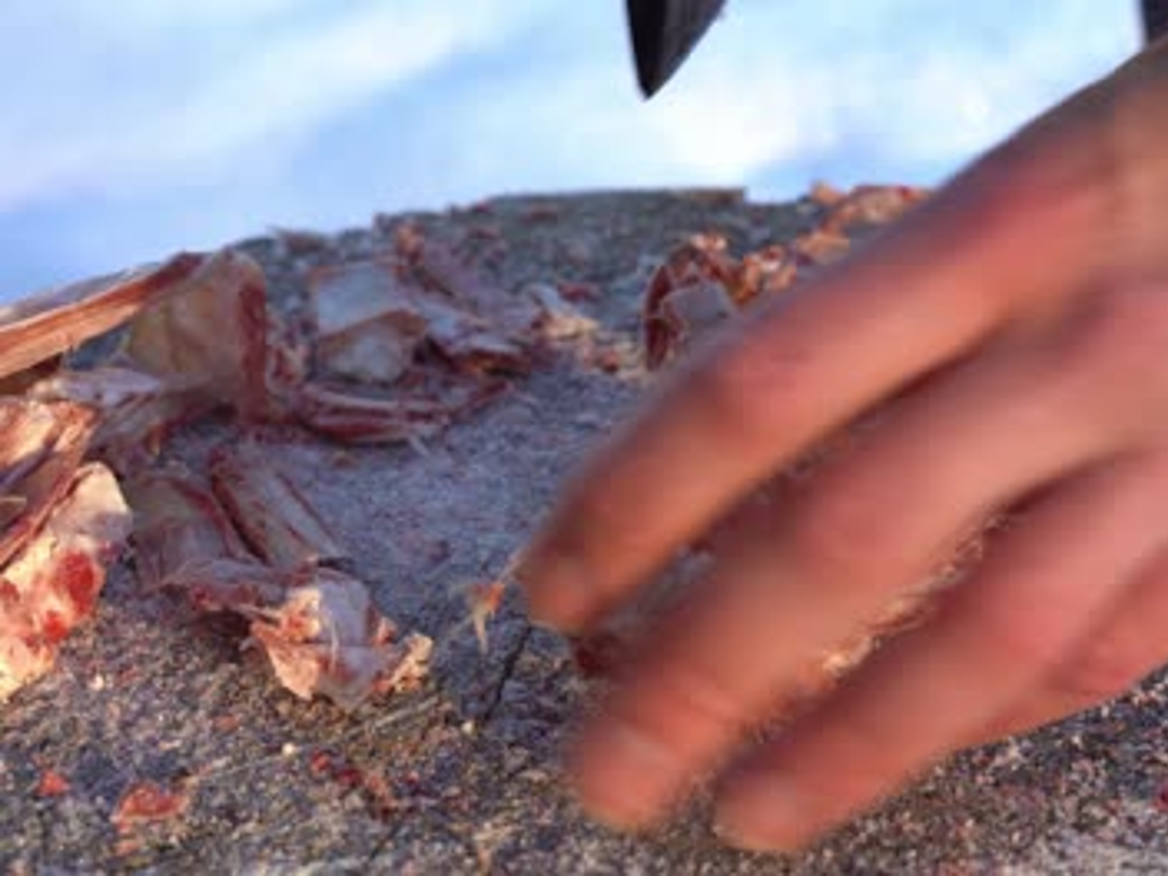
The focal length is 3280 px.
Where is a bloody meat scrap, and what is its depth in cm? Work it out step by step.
Pixel: (267, 595)
Edges: (131, 489), (406, 685)
Apparent size = √((406 − 131)² + (685 − 489)²) = 338 px
True size ≈ 5.5 cm
Depth = focal length × true size / apparent size = 3280 × 5.5 / 338 = 53.4 cm
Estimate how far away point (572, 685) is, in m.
0.52
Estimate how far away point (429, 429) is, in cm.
64.7
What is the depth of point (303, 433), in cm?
64.7
